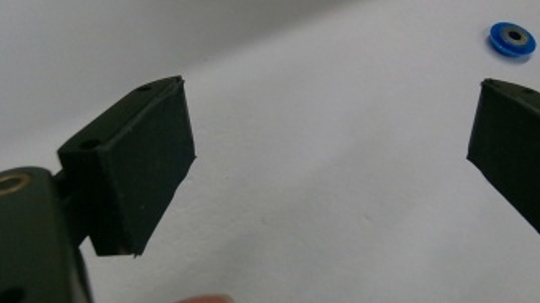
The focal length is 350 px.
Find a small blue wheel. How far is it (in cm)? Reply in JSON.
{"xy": [512, 40], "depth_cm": 21.9}
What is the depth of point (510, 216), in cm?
16.1
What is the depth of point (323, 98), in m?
0.188
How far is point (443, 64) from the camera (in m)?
0.211
